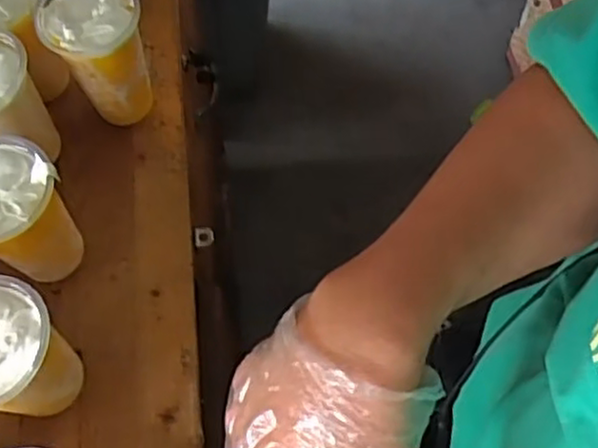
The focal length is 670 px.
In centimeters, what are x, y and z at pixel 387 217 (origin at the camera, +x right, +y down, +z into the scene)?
(19.2, -1.8, 149.6)

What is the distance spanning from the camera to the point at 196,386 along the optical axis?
1.958 feet

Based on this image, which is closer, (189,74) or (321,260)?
(189,74)

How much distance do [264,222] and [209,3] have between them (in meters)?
0.474

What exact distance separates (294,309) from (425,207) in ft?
0.257

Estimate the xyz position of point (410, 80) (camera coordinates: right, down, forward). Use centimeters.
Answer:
(28.9, -37.5, 172.5)

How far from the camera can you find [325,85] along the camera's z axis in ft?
5.598

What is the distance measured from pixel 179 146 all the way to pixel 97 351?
214mm

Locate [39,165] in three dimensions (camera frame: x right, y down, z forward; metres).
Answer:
(-0.200, -0.045, 0.511)

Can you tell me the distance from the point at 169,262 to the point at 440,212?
1.225ft

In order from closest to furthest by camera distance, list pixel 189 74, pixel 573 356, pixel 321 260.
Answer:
pixel 573 356, pixel 189 74, pixel 321 260

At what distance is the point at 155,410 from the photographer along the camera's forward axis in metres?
0.588

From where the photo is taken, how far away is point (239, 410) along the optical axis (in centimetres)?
32.2

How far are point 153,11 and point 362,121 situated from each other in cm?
103.5

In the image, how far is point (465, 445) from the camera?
463mm

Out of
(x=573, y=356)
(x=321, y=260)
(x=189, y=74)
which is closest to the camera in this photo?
(x=573, y=356)

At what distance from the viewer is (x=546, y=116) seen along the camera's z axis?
34.1 cm

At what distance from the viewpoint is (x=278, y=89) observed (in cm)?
169.3

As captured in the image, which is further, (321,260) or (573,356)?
(321,260)

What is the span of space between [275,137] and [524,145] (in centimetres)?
140.4

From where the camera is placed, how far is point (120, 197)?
70.4 centimetres

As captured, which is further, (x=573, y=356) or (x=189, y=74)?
(x=189, y=74)

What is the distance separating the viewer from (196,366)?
0.604 m
